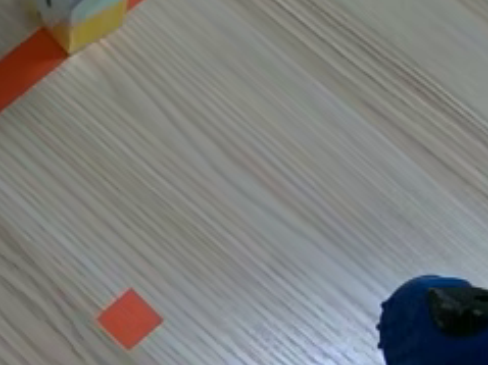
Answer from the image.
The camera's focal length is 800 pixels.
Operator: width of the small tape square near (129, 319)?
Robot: 2.1 centimetres.
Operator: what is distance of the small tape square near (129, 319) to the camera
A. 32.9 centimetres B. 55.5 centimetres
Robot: A.
